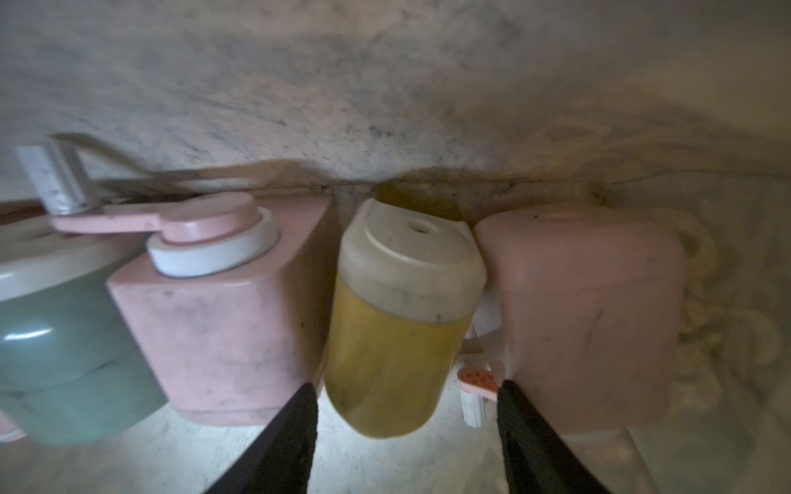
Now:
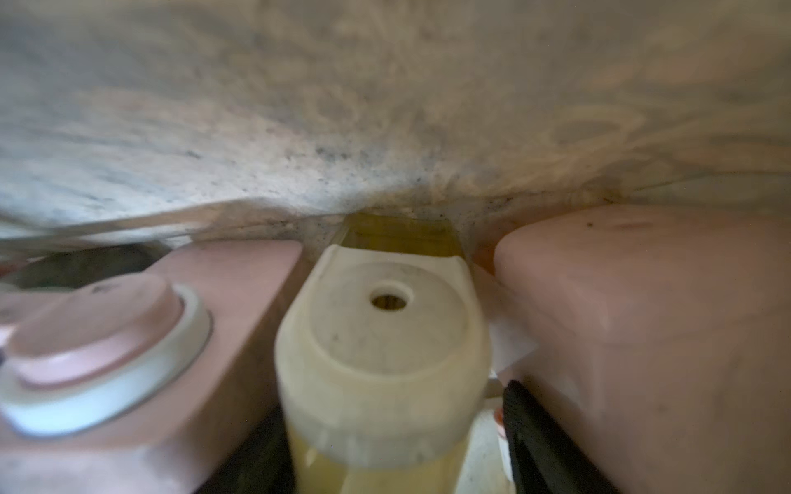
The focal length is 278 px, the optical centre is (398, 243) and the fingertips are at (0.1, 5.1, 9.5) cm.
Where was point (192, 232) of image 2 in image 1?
[251, 188]
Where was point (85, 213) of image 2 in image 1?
[184, 161]
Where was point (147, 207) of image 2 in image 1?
[228, 161]
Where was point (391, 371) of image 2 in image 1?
[427, 260]
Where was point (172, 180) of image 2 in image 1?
[256, 141]
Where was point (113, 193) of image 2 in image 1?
[211, 147]
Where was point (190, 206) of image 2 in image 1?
[260, 164]
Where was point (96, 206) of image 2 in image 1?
[194, 156]
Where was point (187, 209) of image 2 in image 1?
[256, 166]
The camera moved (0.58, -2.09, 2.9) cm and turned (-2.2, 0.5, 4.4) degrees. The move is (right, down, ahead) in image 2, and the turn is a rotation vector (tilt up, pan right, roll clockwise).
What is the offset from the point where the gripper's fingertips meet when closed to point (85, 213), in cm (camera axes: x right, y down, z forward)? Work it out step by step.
Same point in image 1: (184, 161)
Lens distortion: small
Without the rotation = (184, 161) rotated by (2.2, -0.5, -4.4) degrees = (172, 166)
Shift in x = 172 - 85 = 87 px
Pixels from centre = 172 - 398 = -226 px
Depth = (focal length * move right - pixels from centre * move ahead) / shift = (278 * 0.58 - (-226) * 2.9) / 87 = (161.24 - (-655.4)) / 87 = 816.64 / 87 = 9.4 cm
Right of the camera = (x - centre x) * depth / focal length = (85 - 398) * 9.4 / 278 = -10.6 cm
Down from the camera = (y - centre y) * depth / focal length = (213 - 243) * 9.4 / 278 = -1.0 cm
Offset = (right, down, depth) - fingertips = (-10.6, -1.0, 9.4) - (0.1, 5.1, 9.5) = (-10.7, -6.1, -0.1) cm
Would closing now pinch that exact spot? no
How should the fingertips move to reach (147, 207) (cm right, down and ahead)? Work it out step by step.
Same point in image 1: (228, 161)
Lens distortion: small
Without the rotation = (228, 161) rotated by (2.2, -0.5, -4.4) degrees = (216, 162)
Shift in x = 216 - 147 = 69 px
Pixels from centre = 216 - 398 = -182 px
Depth = (focal length * move right - pixels from centre * move ahead) / shift = (278 * 0.58 - (-182) * 2.9) / 69 = (161.24 - (-527.8)) / 69 = 689.04 / 69 = 10.0 cm
Right of the camera = (x - centre x) * depth / focal length = (147 - 398) * 10.0 / 278 = -9.0 cm
Down from the camera = (y - centre y) * depth / focal length = (207 - 243) * 10.0 / 278 = -1.3 cm
Offset = (right, down, depth) - fingertips = (-9.0, -1.3, 10.0) - (0.1, 5.1, 9.5) = (-9.1, -6.4, 0.5) cm
Would closing now pinch that exact spot? no
